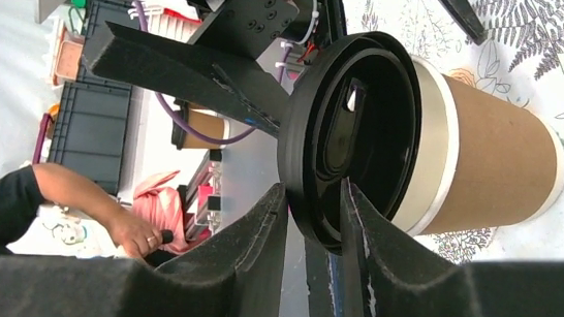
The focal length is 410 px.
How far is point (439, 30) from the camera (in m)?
0.302
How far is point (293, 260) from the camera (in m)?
0.473
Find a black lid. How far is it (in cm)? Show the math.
Pixel: (350, 124)
Endpoints: (331, 250), (365, 33)
Apparent size = sqrt((365 - 331)**2 + (250 - 33)**2) = 220 px
Real size ~ 8.1 cm
Distance = focal length * real size / apparent size = 410 * 8.1 / 220 = 15.1 cm
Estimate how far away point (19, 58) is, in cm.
244.8
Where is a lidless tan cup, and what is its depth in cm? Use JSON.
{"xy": [490, 169], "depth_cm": 16.5}
